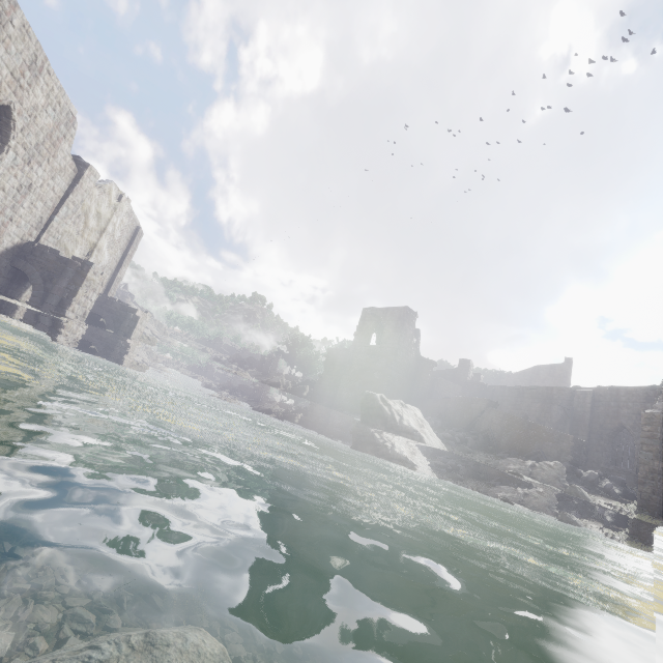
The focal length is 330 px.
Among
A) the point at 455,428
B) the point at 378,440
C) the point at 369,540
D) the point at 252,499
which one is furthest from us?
the point at 455,428

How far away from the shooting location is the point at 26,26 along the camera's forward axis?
1298 cm

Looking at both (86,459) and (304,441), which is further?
(304,441)

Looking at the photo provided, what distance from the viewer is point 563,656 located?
400 centimetres

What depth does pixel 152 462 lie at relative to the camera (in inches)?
199

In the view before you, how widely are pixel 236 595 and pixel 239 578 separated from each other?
0.97ft

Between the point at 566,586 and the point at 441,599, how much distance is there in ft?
13.8

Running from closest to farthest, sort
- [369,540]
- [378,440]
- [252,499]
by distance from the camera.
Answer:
[252,499], [369,540], [378,440]

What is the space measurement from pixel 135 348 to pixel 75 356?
20355 mm

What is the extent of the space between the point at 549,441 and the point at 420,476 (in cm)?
896

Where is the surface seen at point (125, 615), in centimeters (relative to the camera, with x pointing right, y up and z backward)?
(-130, -180, -210)

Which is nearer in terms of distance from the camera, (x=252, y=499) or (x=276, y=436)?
(x=252, y=499)

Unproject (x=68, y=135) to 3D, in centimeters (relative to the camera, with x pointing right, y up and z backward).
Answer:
(-1349, 1009, -1703)

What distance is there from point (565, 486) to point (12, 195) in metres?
27.1

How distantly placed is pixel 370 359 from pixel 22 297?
2605cm

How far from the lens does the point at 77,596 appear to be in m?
2.05

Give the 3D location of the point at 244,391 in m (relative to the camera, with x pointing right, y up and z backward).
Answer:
(-9.32, -6.42, -35.72)

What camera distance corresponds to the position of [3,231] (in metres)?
15.4

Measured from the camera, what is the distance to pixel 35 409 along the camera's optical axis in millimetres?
4941

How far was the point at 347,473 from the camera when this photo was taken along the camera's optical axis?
12.1 m

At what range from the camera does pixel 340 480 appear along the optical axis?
35.1 feet

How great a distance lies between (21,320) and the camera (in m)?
7.40

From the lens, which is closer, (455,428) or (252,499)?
(252,499)
